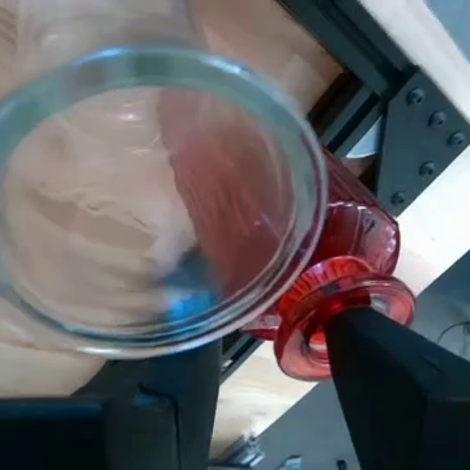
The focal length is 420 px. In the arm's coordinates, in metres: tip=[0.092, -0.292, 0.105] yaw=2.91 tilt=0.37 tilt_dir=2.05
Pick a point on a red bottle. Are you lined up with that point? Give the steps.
Red bottle: pixel (325, 282)
Going straight down, the gripper lands at: (277, 307)
Offset right in the picture ≈ 0.010 m
Offset up in the picture ≈ 0.012 m
Picture right, in the arm's axes = (cos(yaw), sin(yaw)) = (cos(2.91), sin(2.91)) = (-0.973, 0.230)
Picture up, in the arm's axes = (-sin(yaw), cos(yaw)) = (-0.230, -0.973)
Move = offset right × picture right + offset up × picture up = 0.010 × (-0.973, 0.230) + 0.012 × (-0.230, -0.973) = (-0.012, -0.009) m
New position = tip + move = (0.092, -0.292) + (-0.012, -0.009) = (0.080, -0.301) m
Length of the move = √((-0.012)² + (-0.009)²) = 0.015 m
Lined up (within 0.02 m)? 0.015 < 0.02, so yes
